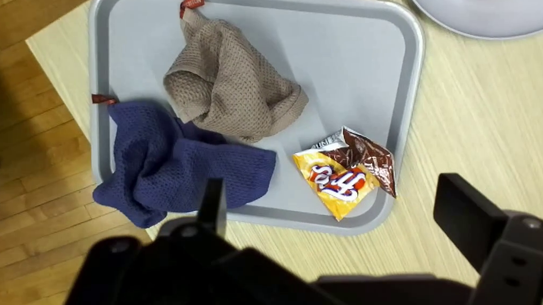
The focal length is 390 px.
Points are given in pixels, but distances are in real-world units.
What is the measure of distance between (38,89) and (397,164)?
124.5cm

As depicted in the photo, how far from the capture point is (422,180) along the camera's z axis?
0.532 meters

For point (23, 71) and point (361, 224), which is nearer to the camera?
point (361, 224)

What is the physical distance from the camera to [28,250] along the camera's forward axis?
4.834 ft

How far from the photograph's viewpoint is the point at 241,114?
43.4 centimetres

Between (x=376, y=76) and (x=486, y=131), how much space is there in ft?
0.522

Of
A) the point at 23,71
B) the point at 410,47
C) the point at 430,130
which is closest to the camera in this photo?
the point at 410,47

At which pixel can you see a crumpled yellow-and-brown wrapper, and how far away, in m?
(339, 173), 0.482 m

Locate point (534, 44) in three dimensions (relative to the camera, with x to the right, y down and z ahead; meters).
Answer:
(0.313, -0.129, 0.475)

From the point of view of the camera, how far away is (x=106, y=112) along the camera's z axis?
524 mm

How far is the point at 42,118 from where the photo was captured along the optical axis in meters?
1.314

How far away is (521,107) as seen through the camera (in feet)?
1.632

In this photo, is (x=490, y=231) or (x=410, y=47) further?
(x=410, y=47)

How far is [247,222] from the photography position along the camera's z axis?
548mm

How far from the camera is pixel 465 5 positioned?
1.517 ft

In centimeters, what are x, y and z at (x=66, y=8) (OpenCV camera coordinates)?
(-64.6, -45.5, 120.4)

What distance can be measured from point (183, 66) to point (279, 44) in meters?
0.125

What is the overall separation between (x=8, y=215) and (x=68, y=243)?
0.244m
